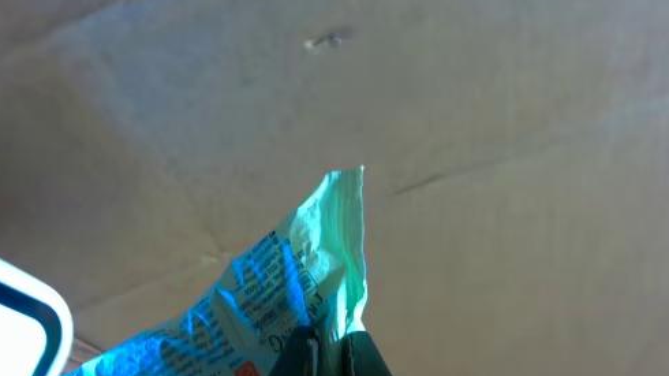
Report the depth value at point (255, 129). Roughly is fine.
Maybe 21 cm.
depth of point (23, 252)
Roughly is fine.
That's 24 cm.
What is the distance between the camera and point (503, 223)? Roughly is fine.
It's 27 cm away.
